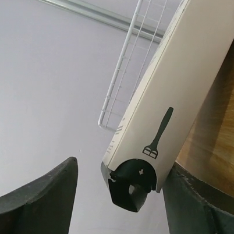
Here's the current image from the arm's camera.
What lateral offset separates the white box at (184, 87) from the gripper's fingertips? Report lengths in centimetres. Roughly is fine.
Right: 3 centimetres
